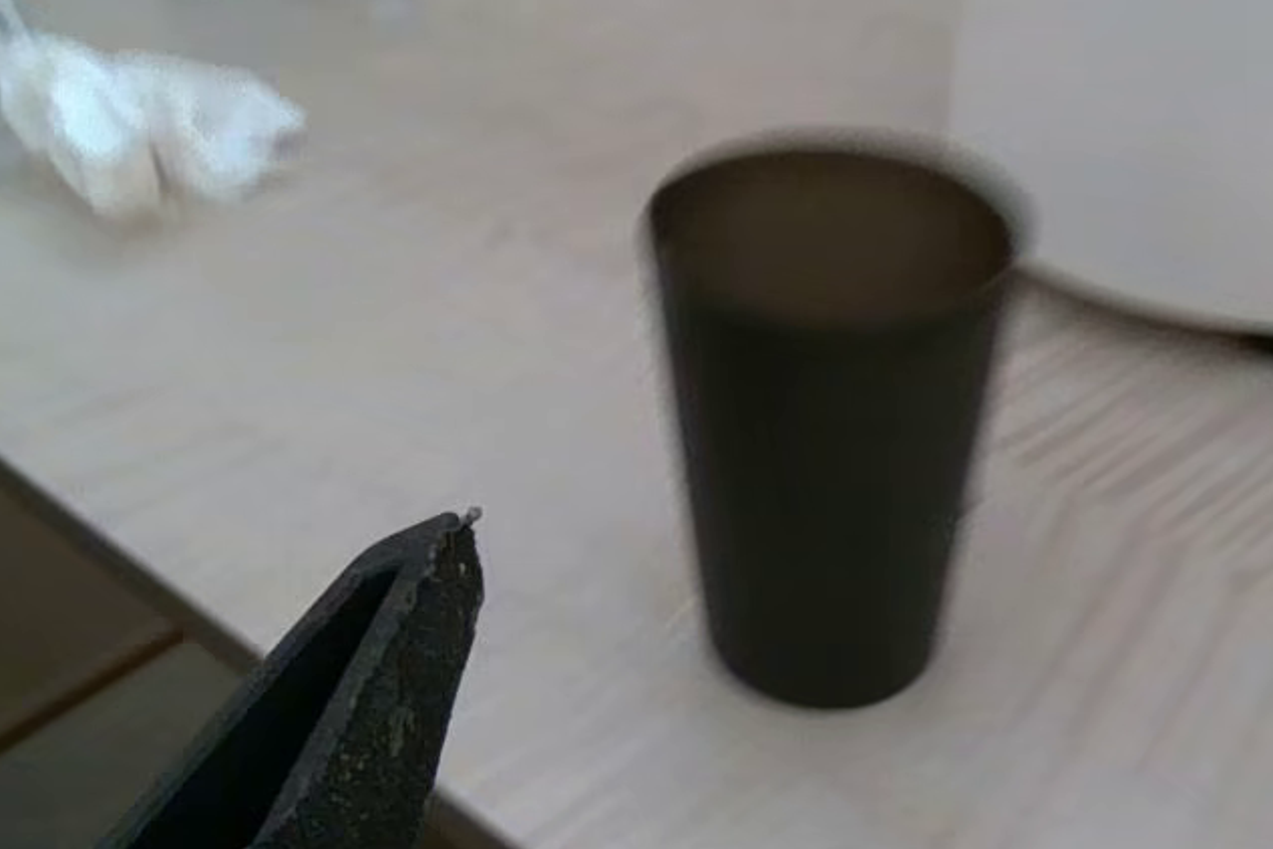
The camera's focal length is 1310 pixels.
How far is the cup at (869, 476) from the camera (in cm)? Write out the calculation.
Real size: about 13.0 cm
Opposite edges: (816, 137), (902, 686)
Size in pixels = sqrt((902 - 816)^2 + (686 - 137)^2) = 556 px
Distance = focal length * real size / size in pixels = 1310 * 13.0 / 556 = 30.6 cm
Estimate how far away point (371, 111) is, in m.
0.597
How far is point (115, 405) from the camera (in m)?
0.421
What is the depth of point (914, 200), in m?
0.286
